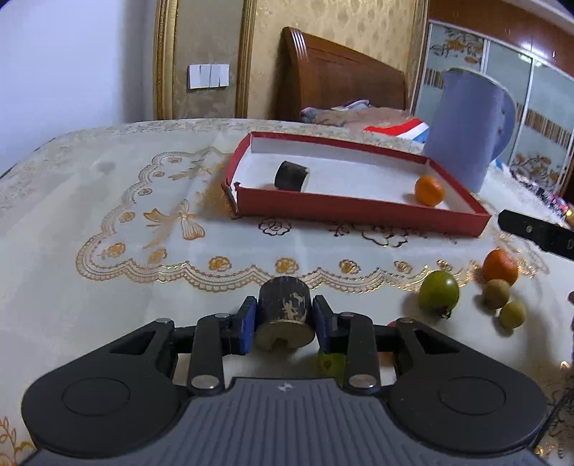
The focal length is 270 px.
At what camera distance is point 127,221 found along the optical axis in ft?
0.793

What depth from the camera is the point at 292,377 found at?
13.9cm

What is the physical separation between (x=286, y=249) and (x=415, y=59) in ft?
10.741

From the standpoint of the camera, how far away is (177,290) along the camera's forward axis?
0.183 meters

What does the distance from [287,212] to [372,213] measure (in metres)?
0.087

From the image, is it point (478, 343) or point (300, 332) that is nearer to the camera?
point (300, 332)

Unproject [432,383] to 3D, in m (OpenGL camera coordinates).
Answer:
(0.038, -0.037, -0.054)

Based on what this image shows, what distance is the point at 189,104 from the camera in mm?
839

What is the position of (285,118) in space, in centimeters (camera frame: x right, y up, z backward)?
(0.4, 58.7, -122.0)

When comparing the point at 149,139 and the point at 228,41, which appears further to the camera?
the point at 228,41

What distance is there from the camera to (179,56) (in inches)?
27.49

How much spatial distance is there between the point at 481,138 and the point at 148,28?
98.4 cm

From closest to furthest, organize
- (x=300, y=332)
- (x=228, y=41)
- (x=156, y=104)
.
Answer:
(x=300, y=332), (x=156, y=104), (x=228, y=41)

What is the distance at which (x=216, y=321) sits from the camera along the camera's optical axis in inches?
3.82

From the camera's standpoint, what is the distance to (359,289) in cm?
20.6

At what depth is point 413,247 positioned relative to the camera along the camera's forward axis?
0.258 meters

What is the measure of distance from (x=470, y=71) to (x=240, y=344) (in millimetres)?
550

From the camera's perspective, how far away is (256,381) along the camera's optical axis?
61 millimetres

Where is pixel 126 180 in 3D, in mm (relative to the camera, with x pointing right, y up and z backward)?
(-211, 78, -309)

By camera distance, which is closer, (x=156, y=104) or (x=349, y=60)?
(x=156, y=104)

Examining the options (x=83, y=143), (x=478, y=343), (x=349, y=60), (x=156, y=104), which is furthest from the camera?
(x=349, y=60)

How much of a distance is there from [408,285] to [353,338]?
0.151 metres

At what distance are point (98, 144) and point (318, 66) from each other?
3.833 feet
